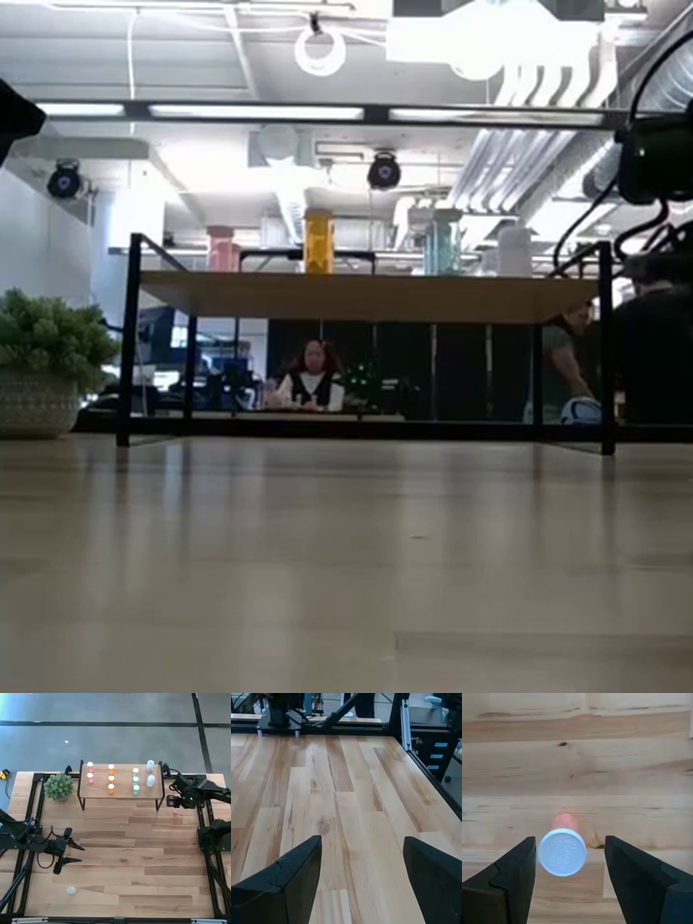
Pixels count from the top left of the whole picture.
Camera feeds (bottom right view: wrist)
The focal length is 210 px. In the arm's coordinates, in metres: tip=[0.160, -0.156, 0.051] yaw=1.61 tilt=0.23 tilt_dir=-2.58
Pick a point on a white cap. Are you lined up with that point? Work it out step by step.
White cap: pixel (563, 850)
Where the gripper would land: (574, 843)
Gap right in the picture ≈ -0.005 m
Gap up in the picture ≈ -0.004 m
Picture right, in the arm's axes = (cos(yaw), sin(yaw)) = (cos(1.61), sin(1.61)) = (-0.039, 0.999)
Picture up, in the arm's axes = (-sin(yaw), cos(yaw)) = (-0.999, -0.039)
Move = gap right × picture right + gap up × picture up = -0.005 × (-0.039, 0.999) + (-0.004) × (-0.999, -0.039) = (0.004, -0.005) m
New position = tip + move = (0.160, -0.156) + (0.004, -0.005) = (0.164, -0.161) m
Length of the move = √(0.004² + (-0.005)²) = 0.006 m
Lined up (within 0.02 m)? 0.006 < 0.02, so yes
